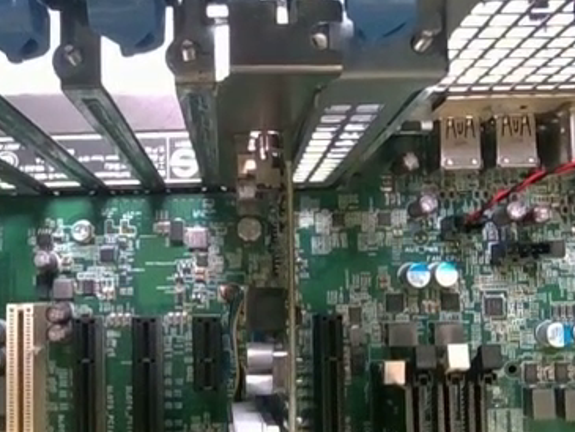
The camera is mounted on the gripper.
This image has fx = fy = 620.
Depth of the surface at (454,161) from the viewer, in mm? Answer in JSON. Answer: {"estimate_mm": 211}
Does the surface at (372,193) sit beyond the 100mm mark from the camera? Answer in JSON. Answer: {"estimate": true}
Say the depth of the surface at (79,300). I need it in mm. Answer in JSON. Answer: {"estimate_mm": 210}
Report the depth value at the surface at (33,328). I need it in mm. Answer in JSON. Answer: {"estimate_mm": 195}
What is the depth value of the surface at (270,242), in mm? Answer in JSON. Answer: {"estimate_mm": 218}
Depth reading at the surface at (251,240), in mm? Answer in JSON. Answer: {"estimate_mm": 219}
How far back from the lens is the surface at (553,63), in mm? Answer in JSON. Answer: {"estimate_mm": 173}
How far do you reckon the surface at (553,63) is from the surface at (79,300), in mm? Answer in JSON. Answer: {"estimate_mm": 162}
